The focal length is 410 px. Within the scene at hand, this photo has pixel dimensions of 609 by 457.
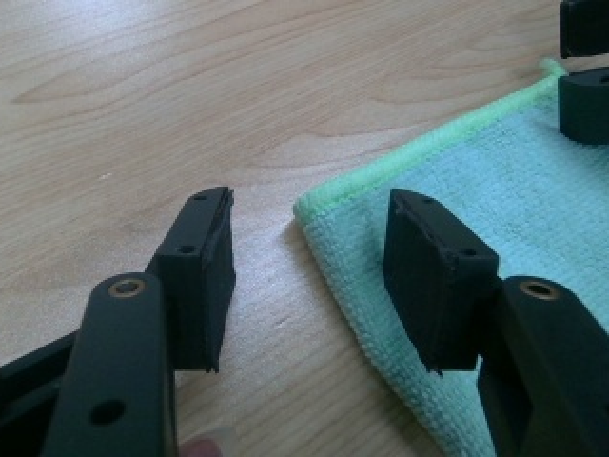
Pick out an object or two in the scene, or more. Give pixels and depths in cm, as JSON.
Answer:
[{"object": "cloth", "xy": [566, 208], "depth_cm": 12.8}]

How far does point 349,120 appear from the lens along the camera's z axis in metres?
0.141

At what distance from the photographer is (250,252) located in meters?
0.115

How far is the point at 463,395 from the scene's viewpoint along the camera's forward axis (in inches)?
3.81

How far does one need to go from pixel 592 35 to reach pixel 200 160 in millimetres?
149

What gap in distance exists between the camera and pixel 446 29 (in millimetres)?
170

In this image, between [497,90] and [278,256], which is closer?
[278,256]

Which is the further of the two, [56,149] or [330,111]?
[330,111]

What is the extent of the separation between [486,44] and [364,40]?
2.06 inches

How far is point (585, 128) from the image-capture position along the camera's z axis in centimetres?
13.5

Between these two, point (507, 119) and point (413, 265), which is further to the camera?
point (507, 119)

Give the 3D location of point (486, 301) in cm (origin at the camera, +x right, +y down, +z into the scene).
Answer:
(3.3, 1.3, 7.6)

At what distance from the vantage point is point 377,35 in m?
0.161

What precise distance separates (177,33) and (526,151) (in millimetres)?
124

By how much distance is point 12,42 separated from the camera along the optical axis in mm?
128

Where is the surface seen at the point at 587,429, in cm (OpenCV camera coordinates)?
(3.2, 2.3, 4.8)

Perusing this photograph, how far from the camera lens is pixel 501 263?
0.113m

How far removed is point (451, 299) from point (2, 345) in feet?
0.332
